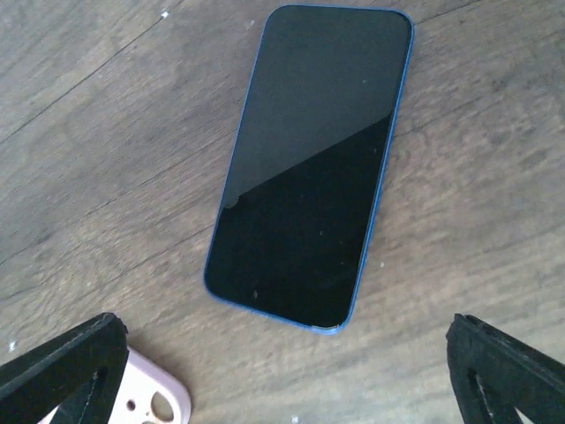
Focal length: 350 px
**Question:** Gripper vs the blue-edged phone at 308,169 in the camera picture: move up or move down to point straight at it?
**Answer:** up

**Question:** Determine the left-right offset of the blue-edged phone at 308,169 from the fingertips. [mm] Leave out the unit. Count right as positive.
**Answer:** +10

**Question:** If we only count the gripper's forward direction, how far is the blue-edged phone at 308,169 from the fingertips in mm? Leave out the unit.
**Answer:** 79

